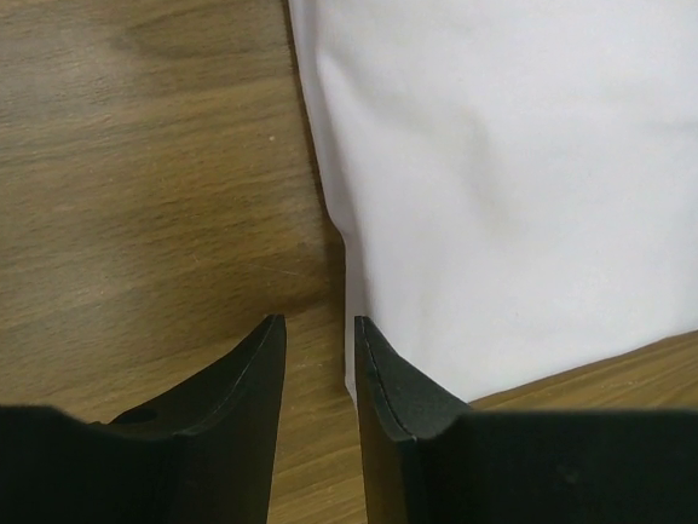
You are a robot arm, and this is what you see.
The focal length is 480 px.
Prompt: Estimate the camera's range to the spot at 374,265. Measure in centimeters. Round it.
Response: about 16 centimeters

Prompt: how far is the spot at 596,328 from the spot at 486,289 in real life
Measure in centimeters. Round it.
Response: about 5 centimeters

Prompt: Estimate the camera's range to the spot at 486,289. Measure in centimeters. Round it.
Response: about 18 centimeters

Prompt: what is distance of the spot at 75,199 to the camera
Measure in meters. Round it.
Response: about 0.13 meters

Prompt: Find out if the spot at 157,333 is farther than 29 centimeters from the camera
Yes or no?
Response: no

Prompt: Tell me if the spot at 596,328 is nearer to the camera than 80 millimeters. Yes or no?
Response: no

